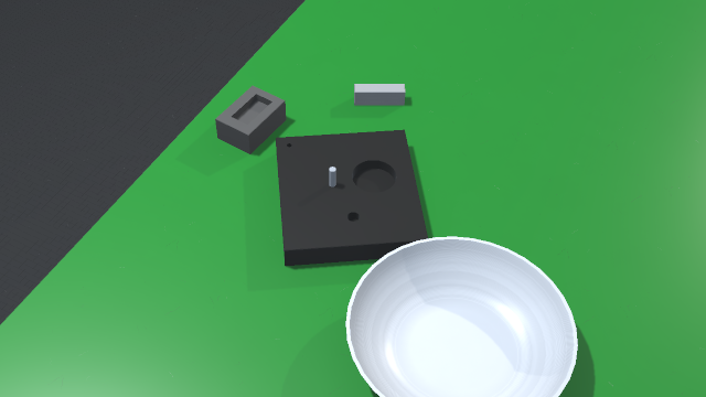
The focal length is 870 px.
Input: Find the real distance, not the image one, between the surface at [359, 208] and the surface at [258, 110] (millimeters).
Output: 171 mm
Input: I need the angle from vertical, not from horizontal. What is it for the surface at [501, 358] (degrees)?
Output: 90 deg
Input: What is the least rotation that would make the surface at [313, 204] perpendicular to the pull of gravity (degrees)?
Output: 0 deg
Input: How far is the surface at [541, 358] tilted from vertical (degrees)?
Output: 56 deg
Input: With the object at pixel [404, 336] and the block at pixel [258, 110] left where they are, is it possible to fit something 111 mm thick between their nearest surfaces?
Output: yes
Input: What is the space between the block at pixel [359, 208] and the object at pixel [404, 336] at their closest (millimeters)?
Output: 17 mm
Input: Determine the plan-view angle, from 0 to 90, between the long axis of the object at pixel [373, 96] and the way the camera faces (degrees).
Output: 87 deg
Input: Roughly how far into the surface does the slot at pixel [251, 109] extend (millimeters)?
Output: 9 mm
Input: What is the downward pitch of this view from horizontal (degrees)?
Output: 48 deg
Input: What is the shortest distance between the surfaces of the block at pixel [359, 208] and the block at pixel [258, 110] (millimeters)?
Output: 21 mm
